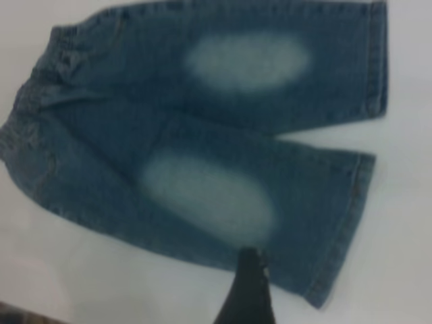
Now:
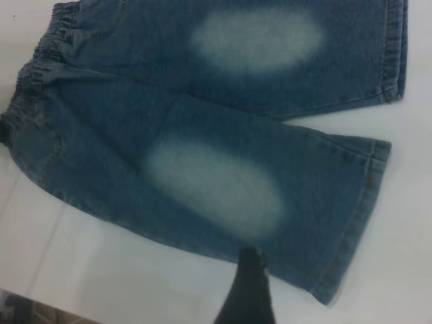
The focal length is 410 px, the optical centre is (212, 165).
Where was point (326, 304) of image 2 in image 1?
[318, 308]
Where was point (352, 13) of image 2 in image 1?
[336, 37]
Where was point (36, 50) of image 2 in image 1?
[33, 70]
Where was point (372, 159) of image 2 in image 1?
[358, 171]
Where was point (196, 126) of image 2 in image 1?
[190, 141]
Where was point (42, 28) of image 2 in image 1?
[39, 50]
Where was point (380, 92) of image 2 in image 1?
[364, 109]
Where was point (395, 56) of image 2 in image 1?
[378, 76]
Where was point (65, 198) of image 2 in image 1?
[61, 213]
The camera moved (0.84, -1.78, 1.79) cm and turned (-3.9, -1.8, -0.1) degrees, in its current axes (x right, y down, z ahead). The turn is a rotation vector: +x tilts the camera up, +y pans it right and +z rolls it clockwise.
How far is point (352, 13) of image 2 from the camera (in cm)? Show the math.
Match in image 1: (336, 37)
Lens distortion: small
Corrected for the turn = (336, 37) rotated by (3.9, 1.8, 0.1) degrees = (354, 4)
Shift in y = 4 - 13 = -9 px, too small to triangulate
Depth by eye ≈ 52.2 cm
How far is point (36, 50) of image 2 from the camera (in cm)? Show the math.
Match in image 1: (33, 70)
Lens distortion: small
Corrected for the turn = (33, 70) rotated by (3.9, 1.8, 0.1) degrees = (45, 41)
Shift in x = 45 - 36 = 9 px, too small to triangulate
Depth by eye ≈ 64.5 cm
